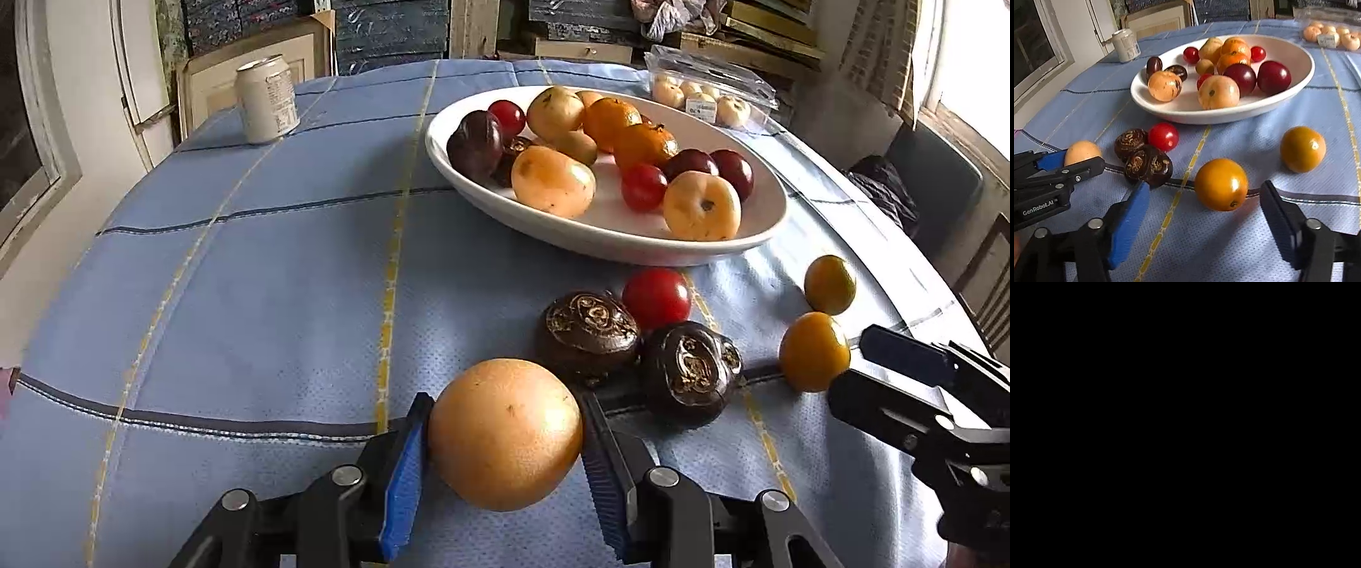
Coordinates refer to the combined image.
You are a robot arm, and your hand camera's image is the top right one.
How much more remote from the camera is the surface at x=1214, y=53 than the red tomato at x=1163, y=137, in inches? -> 3.9 inches.
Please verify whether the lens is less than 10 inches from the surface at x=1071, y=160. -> Yep.
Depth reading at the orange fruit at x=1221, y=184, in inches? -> 5.1 inches.
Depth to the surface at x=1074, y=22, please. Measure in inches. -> 44.6 inches.
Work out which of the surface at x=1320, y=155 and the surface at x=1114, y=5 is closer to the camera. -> The surface at x=1320, y=155.
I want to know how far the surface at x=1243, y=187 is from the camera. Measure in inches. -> 5.1 inches.
